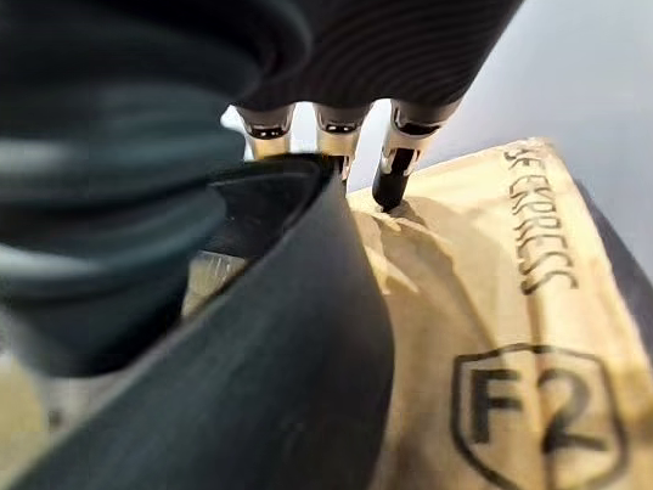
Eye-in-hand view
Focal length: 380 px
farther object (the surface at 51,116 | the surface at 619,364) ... surface at 619,364
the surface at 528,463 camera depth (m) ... 0.086
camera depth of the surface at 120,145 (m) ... 0.050
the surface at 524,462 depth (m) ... 0.087
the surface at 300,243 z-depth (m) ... 0.069
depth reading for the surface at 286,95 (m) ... 0.085
